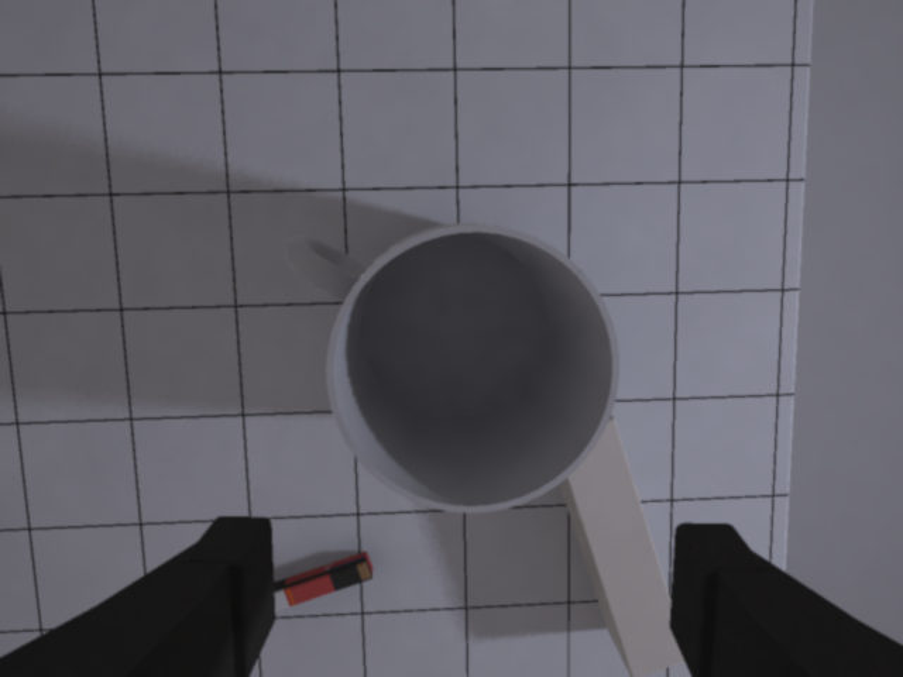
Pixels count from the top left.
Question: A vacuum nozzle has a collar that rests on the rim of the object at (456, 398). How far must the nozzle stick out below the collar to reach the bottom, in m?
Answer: 0.101

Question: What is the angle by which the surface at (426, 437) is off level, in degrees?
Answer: 87

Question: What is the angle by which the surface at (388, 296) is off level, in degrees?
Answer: 0

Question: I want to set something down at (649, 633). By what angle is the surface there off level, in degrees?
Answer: 0

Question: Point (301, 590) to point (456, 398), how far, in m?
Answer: 0.117

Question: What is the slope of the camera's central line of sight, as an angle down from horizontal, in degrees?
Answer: 80

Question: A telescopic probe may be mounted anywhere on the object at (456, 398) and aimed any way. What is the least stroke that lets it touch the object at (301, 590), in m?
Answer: 0.072

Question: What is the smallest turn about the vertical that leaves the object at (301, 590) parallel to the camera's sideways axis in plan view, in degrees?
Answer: 18

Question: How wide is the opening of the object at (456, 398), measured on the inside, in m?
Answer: 0.094

